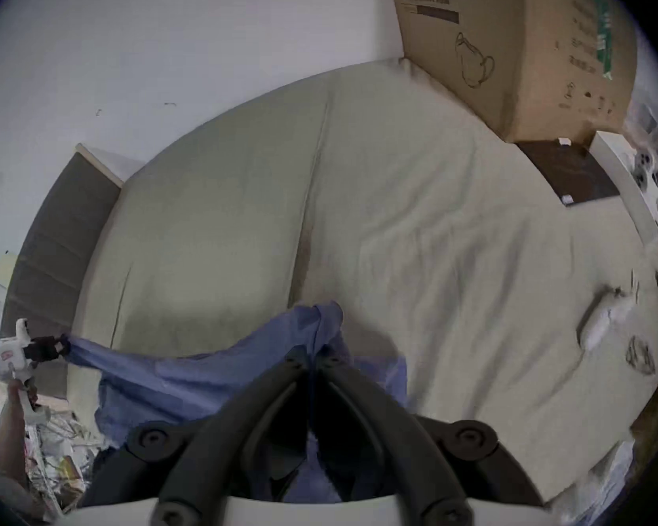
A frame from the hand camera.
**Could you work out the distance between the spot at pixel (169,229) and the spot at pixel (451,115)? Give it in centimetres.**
about 68.8 centimeters

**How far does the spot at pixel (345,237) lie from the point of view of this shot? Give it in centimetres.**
about 30.5 centimeters

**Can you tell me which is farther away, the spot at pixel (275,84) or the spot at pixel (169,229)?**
the spot at pixel (275,84)

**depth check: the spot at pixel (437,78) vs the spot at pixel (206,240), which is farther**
the spot at pixel (437,78)

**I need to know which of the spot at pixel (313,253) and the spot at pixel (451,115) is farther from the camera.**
the spot at pixel (451,115)

